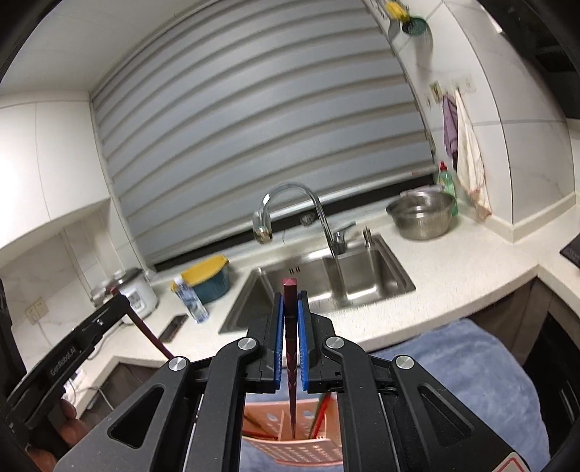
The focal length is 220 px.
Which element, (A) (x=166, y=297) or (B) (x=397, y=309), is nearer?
(B) (x=397, y=309)

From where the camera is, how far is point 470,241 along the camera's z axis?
21.70 inches

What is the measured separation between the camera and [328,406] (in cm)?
23.6

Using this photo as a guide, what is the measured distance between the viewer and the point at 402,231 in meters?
0.74

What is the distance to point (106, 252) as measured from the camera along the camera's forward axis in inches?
43.24

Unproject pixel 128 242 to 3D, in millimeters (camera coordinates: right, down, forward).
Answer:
(-1001, -10, 1121)

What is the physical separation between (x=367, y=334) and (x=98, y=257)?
5.111 feet

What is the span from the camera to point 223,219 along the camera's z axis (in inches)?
40.97

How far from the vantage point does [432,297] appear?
44.3 centimetres

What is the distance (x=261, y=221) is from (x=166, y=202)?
0.66 metres

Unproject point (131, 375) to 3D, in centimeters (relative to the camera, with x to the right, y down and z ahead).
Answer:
(-71.6, 58.6, 68.7)

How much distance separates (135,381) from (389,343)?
104.1cm

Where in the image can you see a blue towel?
(471, 363)

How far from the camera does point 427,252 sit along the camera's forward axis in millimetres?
616

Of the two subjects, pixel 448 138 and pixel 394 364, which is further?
pixel 448 138

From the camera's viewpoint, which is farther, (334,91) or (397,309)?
(334,91)

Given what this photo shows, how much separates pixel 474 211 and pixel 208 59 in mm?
1321

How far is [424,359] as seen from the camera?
1.148ft
